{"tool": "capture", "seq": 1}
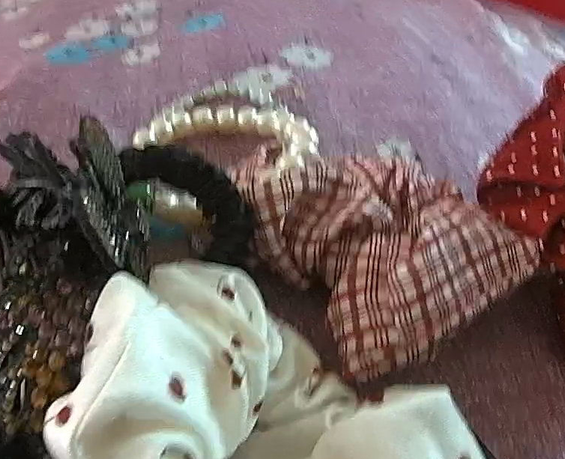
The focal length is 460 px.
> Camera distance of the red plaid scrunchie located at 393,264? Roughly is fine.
Approximately 104 mm.
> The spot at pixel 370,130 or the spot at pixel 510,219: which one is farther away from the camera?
The spot at pixel 370,130.
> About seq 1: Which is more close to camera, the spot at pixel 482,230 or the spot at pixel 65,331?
The spot at pixel 65,331.
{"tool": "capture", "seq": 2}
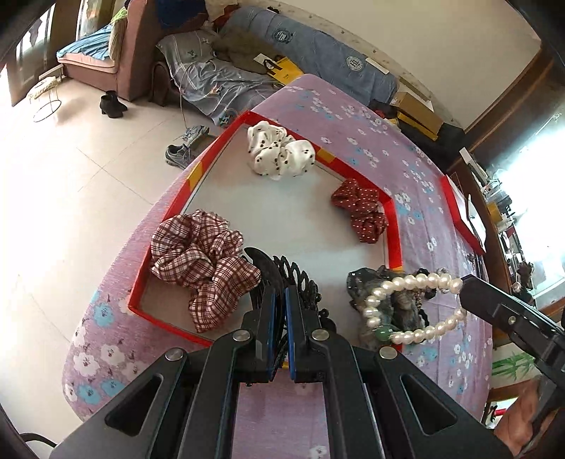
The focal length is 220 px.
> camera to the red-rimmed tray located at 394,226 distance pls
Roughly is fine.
Approximately 292 mm.
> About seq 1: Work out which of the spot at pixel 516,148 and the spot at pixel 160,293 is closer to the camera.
The spot at pixel 160,293.
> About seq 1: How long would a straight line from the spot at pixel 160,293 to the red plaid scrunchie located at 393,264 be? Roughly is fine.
Approximately 52 mm.
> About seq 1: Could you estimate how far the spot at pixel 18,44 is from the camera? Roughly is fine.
Approximately 231 mm.
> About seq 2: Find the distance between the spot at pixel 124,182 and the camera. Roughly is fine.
Approximately 912 mm.
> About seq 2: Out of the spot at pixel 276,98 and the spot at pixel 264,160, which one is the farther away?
The spot at pixel 276,98.
